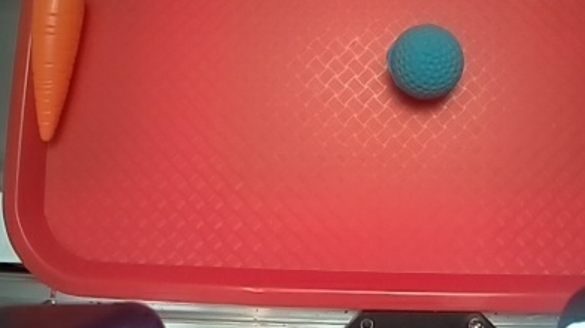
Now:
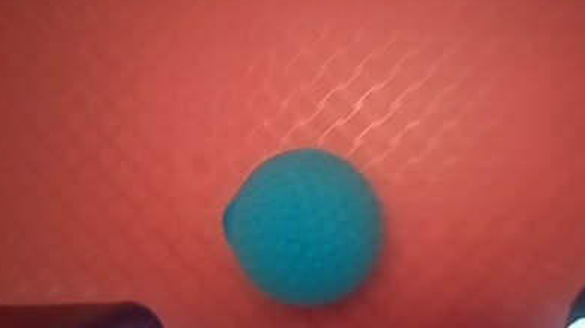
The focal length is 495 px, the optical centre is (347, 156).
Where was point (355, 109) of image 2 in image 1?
[444, 13]
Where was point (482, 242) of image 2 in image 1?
[515, 82]
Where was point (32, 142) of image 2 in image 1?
[264, 30]
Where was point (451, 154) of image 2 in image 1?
[496, 36]
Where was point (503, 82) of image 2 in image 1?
out of view
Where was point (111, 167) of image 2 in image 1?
[310, 43]
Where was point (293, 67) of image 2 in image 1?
out of view
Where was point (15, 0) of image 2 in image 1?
out of view
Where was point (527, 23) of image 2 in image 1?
out of view
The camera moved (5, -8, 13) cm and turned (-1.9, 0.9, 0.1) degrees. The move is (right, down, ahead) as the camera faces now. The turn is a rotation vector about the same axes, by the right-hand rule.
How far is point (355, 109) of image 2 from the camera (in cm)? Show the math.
Same point in image 1: (444, 13)
Lens distortion: small
Without the rotation = (444, 13) rotated by (1.9, -0.9, -0.1) degrees = (437, -5)
Parallax in y = -5 - 109 = -114 px
Pixels from centre = -5 - 156 = -161 px
Depth = (focal length * move down - pixels from centre * move ahead) / parallax = (495 * (-8) - (-161) * 13) / (-114) = (-3960 - (-2093)) / (-114) = -1867 / (-114) = 16.4 cm
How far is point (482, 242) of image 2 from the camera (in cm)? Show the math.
Same point in image 1: (515, 82)
Lens distortion: small
Without the rotation = (515, 82) rotated by (1.9, -0.9, -0.1) degrees = (507, 65)
Parallax in y = 65 - 242 = -177 px
Pixels from centre = 65 - 156 = -91 px
Depth = (focal length * move down - pixels from centre * move ahead) / parallax = (495 * (-8) - (-91) * 13) / (-177) = (-3960 - (-1183)) / (-177) = -2777 / (-177) = 15.7 cm
